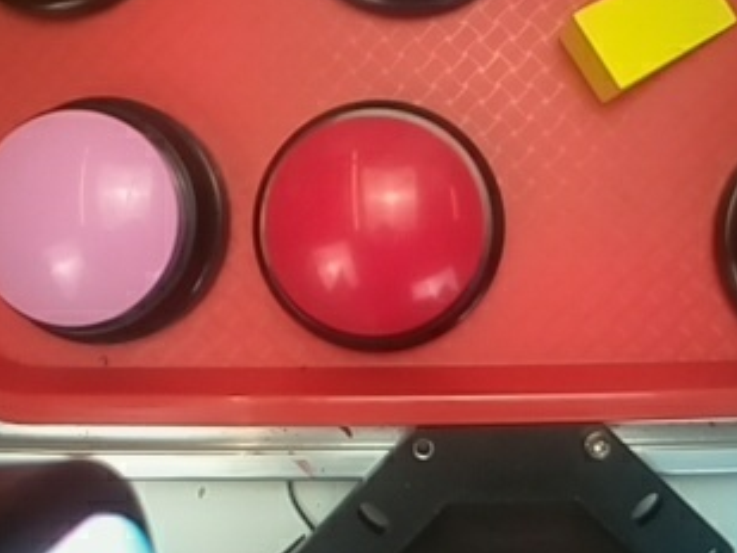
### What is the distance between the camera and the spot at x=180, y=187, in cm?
26.3 centimeters

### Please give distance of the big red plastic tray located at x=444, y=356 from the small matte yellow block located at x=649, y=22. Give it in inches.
5.4 inches

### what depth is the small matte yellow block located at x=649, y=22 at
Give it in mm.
258 millimeters

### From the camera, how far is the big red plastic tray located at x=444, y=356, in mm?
283 millimeters

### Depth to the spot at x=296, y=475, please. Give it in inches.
11.4 inches

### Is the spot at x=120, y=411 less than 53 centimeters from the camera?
yes

